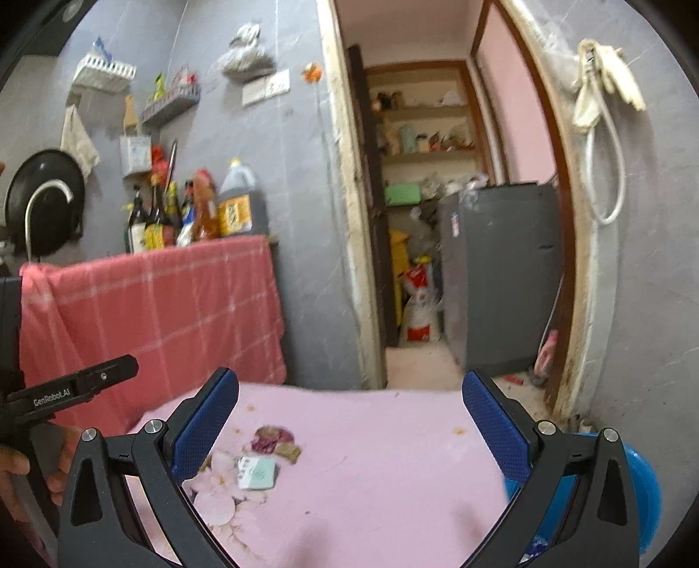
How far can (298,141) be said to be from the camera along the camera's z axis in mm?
679

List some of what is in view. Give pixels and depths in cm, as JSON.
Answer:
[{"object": "pale green wrapper", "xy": [257, 473], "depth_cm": 20.0}, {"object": "pink floral tablecloth", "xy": [393, 437], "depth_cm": 25.0}]

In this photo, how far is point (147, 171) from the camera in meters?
0.702

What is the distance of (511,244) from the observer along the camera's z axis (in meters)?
0.935

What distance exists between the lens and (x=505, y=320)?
1.009m

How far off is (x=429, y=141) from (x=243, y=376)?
1940 millimetres

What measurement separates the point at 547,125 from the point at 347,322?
95.5 cm

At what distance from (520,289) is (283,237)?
3.105 ft

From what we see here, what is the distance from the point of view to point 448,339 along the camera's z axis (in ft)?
4.719

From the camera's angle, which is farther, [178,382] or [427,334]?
[427,334]

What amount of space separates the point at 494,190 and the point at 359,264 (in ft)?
2.179

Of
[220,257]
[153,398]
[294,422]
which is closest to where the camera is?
[294,422]

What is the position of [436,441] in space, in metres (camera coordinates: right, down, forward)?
(0.090, 0.150, 0.230)

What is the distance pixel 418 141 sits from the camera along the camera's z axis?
1.730 m

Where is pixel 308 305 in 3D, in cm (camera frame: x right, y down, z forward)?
(-11.4, 3.8, 78.3)

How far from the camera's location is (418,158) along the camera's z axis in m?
1.780

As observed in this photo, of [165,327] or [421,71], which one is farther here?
[421,71]

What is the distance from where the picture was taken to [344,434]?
0.885ft
